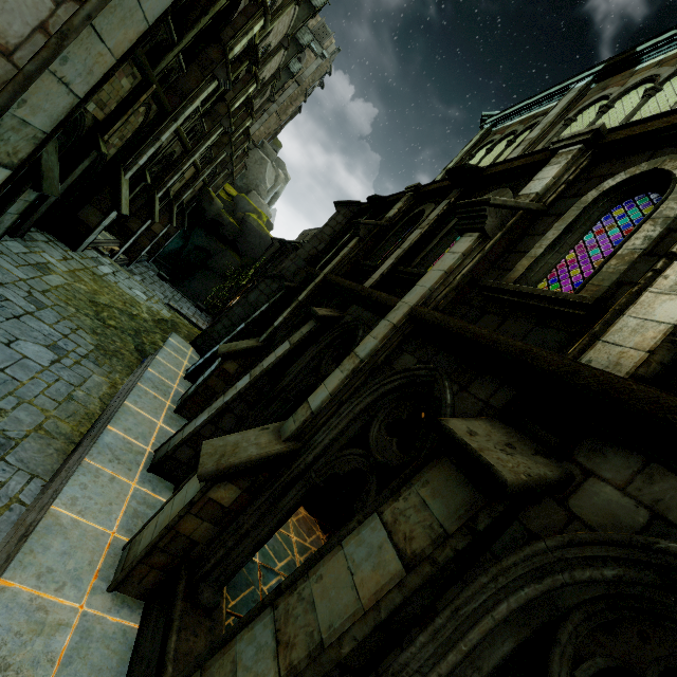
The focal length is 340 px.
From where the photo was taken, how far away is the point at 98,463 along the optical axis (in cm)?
592

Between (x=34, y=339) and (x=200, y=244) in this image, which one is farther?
(x=200, y=244)

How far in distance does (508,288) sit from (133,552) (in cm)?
604

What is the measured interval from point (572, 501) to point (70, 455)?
24.2ft

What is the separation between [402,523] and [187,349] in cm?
1284

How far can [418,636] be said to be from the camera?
215 centimetres

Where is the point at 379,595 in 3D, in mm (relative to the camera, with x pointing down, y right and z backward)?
(1661, 264, -2191)

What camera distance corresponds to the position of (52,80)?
3.39 metres

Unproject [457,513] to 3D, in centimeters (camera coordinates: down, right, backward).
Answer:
(117, 80, -227)

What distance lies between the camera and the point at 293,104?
44.2 meters

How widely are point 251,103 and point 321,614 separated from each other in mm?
26243

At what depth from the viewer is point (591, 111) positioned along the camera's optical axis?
8609 millimetres

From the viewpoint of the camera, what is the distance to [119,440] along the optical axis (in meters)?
6.73

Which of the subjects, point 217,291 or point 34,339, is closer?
point 34,339

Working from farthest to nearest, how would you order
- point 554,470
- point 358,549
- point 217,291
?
1. point 217,291
2. point 358,549
3. point 554,470

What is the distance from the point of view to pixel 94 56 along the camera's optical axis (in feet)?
11.8

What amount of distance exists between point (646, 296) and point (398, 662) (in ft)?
10.5

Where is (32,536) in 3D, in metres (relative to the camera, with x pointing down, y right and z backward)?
(2.50, -3.87, -4.27)

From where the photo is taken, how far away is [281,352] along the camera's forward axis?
6941mm

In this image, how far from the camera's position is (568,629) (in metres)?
1.84

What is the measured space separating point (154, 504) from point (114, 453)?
1245 millimetres

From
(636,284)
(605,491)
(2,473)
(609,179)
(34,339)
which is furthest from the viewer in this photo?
(34,339)
